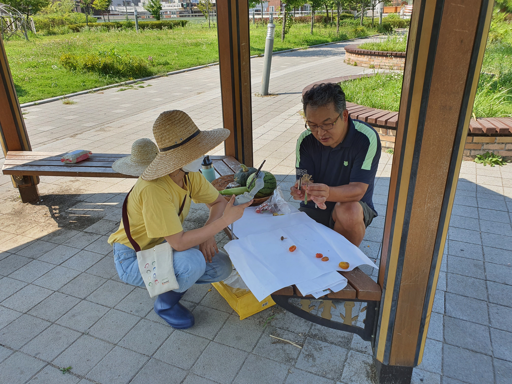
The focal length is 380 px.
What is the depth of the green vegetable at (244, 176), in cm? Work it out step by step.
Endpoints: (252, 167), (240, 186)
Actual size ≈ 13.8 cm
Size in pixels = √((252 − 240)² + (186 − 167)²) = 22 px
Distance from the camera = focal length × actual size / size in pixels = 380 × 13.8 / 22 = 238.4 cm
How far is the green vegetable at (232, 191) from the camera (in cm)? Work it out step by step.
Endpoints: (220, 193), (247, 189)
Actual size ≈ 15.7 cm
Size in pixels = √((247 − 220)² + (193 − 189)²) = 27 px
Distance from the camera = focal length × actual size / size in pixels = 380 × 15.7 / 27 = 221.0 cm
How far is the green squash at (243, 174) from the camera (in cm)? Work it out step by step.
Endpoints: (252, 167), (240, 186)
Actual size ≈ 13.9 cm
Size in pixels = √((252 − 240)² + (186 − 167)²) = 22 px
Distance from the camera = focal length × actual size / size in pixels = 380 × 13.9 / 22 = 240.1 cm
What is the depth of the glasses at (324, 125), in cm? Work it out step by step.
Endpoints: (304, 123), (339, 117)
Actual size ≈ 16.1 cm
Size in pixels = √((339 − 304)² + (123 − 117)²) = 36 px
Distance from the camera = focal length × actual size / size in pixels = 380 × 16.1 / 36 = 169.9 cm
